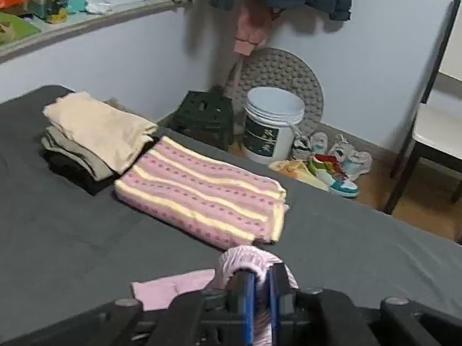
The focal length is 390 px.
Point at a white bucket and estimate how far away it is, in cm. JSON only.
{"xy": [269, 108], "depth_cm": 162.6}
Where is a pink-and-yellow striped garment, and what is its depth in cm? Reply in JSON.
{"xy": [228, 206], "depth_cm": 66.6}
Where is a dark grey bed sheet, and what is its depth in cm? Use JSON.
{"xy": [40, 251], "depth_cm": 55.7}
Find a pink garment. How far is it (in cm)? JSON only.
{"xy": [154, 294], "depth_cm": 54.2}
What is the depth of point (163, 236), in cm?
64.4
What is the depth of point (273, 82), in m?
1.91
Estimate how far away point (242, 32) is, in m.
1.55
